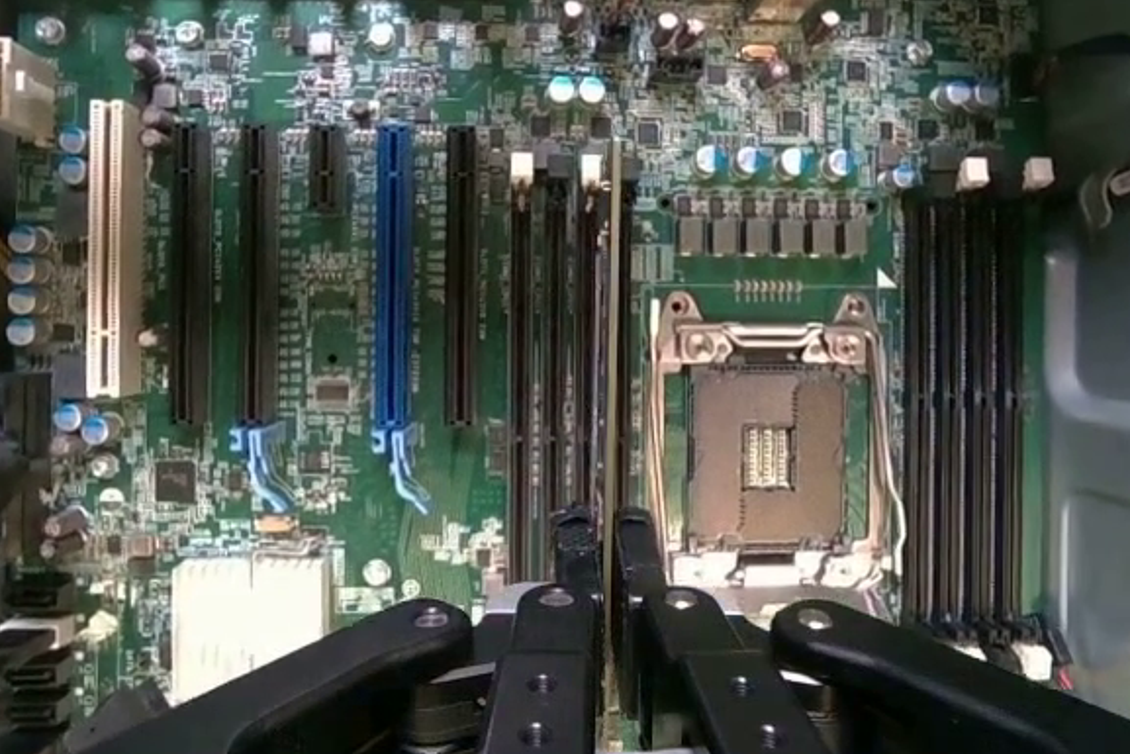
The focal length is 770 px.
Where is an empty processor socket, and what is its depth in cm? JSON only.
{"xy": [768, 453], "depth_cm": 24.1}
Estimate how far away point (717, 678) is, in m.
0.09
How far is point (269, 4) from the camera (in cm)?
23.7
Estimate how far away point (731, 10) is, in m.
0.24
